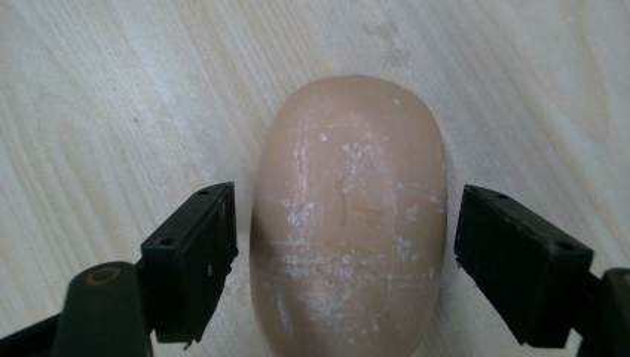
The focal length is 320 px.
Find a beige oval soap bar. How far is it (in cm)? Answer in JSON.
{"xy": [348, 219], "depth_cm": 8.6}
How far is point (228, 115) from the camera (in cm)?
11.4
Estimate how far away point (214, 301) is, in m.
0.079
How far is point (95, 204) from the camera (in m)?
0.114
